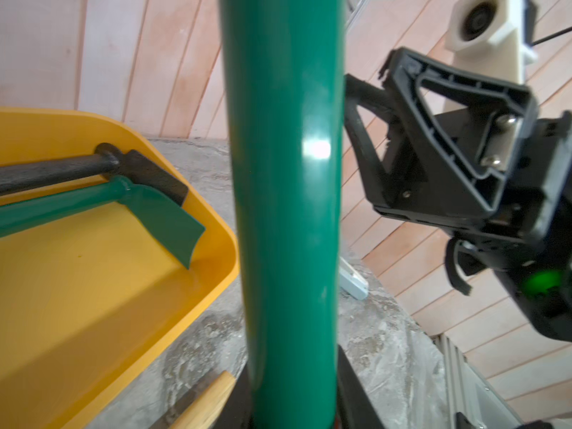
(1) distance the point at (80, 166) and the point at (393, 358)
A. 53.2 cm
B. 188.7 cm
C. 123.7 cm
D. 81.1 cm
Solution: A. 53.2 cm
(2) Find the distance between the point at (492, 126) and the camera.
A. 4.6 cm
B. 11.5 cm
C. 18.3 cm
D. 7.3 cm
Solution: B. 11.5 cm
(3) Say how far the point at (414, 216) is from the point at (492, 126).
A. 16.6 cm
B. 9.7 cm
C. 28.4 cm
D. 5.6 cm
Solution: D. 5.6 cm
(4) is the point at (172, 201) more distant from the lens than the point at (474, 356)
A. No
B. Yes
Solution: A. No
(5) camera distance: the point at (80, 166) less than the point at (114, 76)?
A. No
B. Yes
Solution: B. Yes
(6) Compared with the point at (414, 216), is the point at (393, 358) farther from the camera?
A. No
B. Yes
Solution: B. Yes
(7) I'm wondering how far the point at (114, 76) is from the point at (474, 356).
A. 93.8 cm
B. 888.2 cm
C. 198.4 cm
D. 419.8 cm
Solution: A. 93.8 cm
